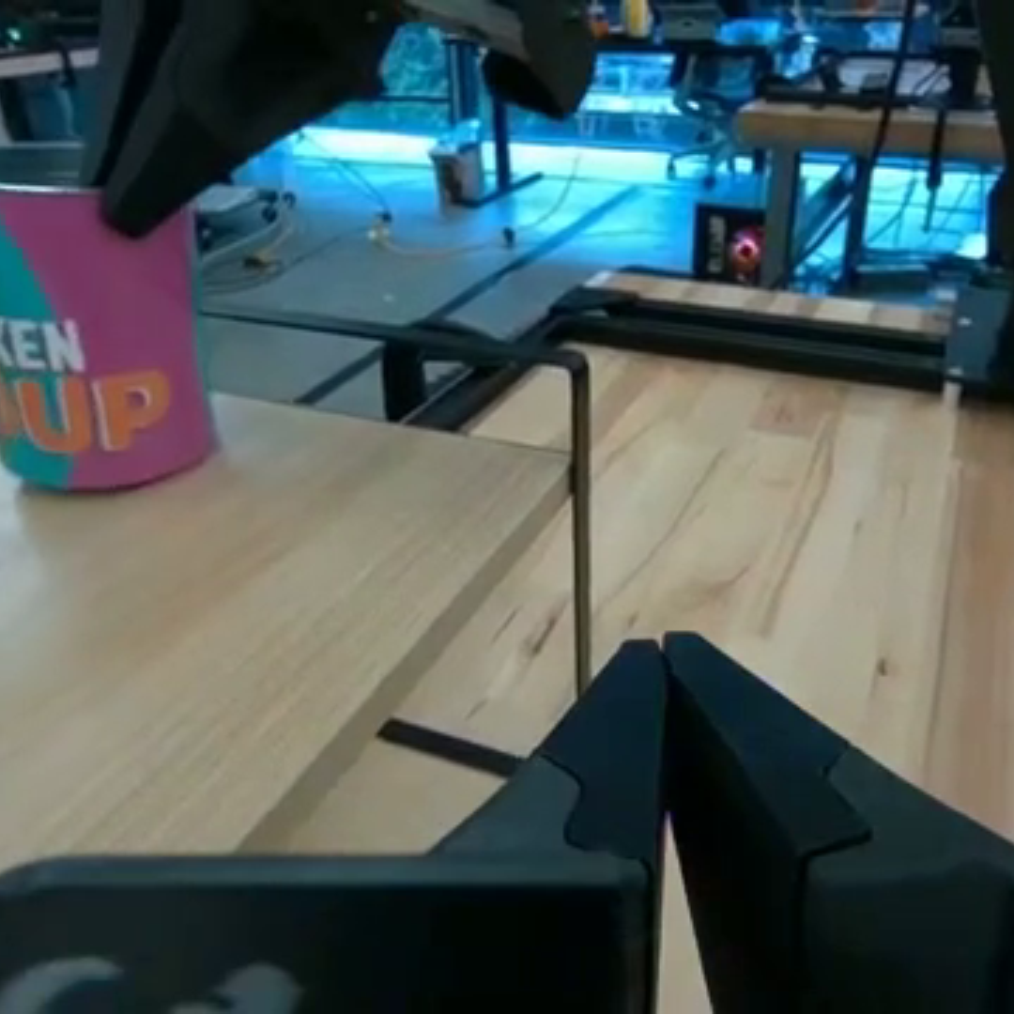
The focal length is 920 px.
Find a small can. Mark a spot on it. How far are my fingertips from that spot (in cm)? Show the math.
Where the fingertips would meet: pixel (657, 677), depth: about 11.0 cm
Small can: pixel (77, 294), depth: about 23.2 cm
Forward = object depth - fingertip depth = 23.2 - 11.0 = 12.2 cm
Right of the fingertips: about -13.7 cm
Down from the fingertips: about -7.6 cm
Distance = sqrt(forward^2 + right^2 + down^2) = sqrt(12.2^2 + (-13.7)^2 + (-7.6)^2) = 19.9 cm
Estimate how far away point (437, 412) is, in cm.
62.1
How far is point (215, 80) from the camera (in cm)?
22.2
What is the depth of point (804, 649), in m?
0.427
